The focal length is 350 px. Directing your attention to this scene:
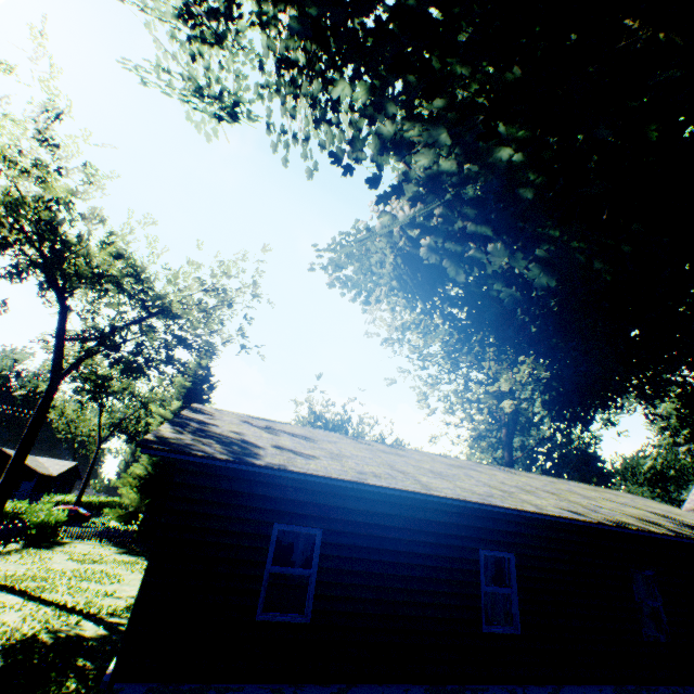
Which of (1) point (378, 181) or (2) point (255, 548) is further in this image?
(2) point (255, 548)

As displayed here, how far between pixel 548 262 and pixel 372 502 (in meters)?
7.02

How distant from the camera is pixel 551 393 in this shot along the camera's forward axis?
13398 millimetres

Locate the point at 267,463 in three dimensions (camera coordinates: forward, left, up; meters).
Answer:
(6.30, 1.45, -2.12)

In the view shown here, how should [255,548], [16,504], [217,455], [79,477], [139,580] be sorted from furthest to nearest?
1. [79,477]
2. [16,504]
3. [139,580]
4. [255,548]
5. [217,455]

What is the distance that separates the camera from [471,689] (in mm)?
7035

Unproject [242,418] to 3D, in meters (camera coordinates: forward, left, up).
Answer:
(11.51, 3.47, -2.36)

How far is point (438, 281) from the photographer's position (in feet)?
34.0

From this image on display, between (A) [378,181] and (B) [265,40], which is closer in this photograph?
(A) [378,181]

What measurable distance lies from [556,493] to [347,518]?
7782mm

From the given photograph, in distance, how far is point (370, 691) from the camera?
6.44 metres

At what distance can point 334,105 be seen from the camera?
27.7ft

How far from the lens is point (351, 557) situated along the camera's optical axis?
7301mm

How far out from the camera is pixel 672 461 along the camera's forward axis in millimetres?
58875

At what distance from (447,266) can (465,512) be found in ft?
20.0

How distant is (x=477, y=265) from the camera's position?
805cm

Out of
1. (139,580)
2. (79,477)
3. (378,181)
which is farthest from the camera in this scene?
(79,477)

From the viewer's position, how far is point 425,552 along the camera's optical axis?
7.88 m

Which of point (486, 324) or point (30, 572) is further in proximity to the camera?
point (30, 572)

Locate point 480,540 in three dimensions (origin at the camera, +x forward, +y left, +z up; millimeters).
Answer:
(8445, -3259, -4711)

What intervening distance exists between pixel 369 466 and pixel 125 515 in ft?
83.9

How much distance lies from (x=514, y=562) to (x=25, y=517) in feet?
93.9

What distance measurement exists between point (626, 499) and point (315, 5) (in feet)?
62.5
